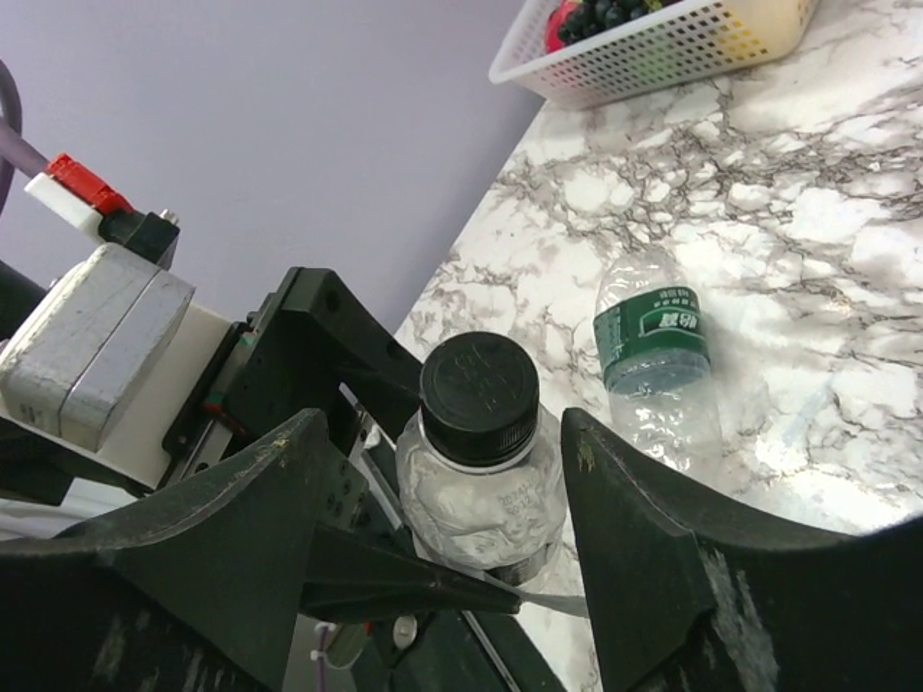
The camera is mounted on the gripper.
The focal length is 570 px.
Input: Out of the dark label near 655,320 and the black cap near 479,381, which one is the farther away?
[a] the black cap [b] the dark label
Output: [b] the dark label
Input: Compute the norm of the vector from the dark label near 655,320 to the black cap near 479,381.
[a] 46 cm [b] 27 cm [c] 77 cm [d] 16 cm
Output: [b] 27 cm
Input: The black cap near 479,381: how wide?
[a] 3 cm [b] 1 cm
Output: [a] 3 cm
